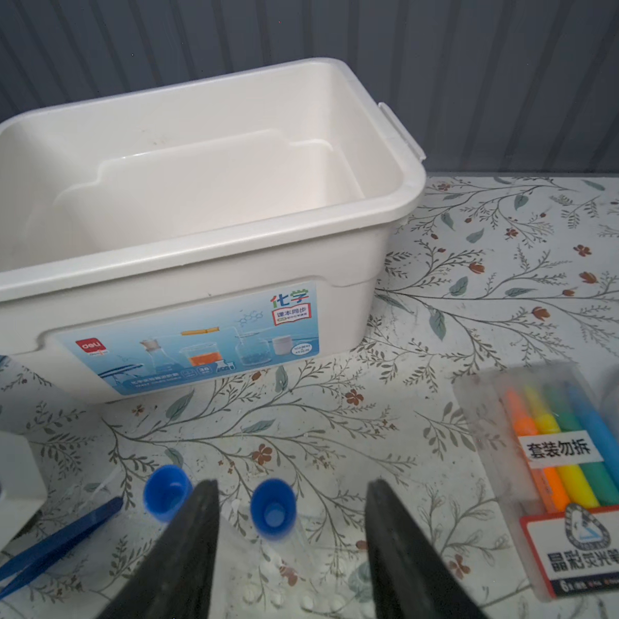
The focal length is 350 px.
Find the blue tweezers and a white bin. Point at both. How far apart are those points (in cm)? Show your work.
Blue tweezers: at (49, 551), depth ≈ 24.4 cm
White bin: at (114, 226), depth ≈ 40.4 cm
Difference in the image plane ≈ 24.9 cm
Depth difference = 40.4 - 24.4 = 16.0 cm
Total distance = √(difference in the image plane² + depth difference²) = √(24.9² + 16.0²) = 29.6 cm
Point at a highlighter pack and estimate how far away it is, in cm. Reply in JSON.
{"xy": [599, 538], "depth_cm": 21.4}
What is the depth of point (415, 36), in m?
0.418
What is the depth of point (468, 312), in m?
0.347
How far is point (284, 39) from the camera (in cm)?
44.5
